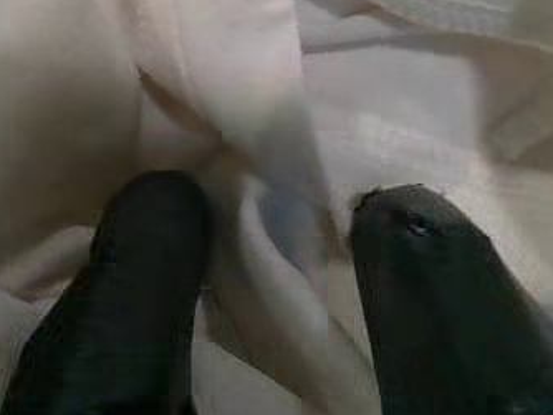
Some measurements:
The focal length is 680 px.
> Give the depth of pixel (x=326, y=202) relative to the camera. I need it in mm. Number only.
100
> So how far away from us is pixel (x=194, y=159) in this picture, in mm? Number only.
100
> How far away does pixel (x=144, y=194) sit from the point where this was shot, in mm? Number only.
91
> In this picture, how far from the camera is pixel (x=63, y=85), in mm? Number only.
83
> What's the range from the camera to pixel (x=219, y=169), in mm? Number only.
100
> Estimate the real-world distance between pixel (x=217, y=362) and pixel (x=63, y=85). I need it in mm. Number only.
42
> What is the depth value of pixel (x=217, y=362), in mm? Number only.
91
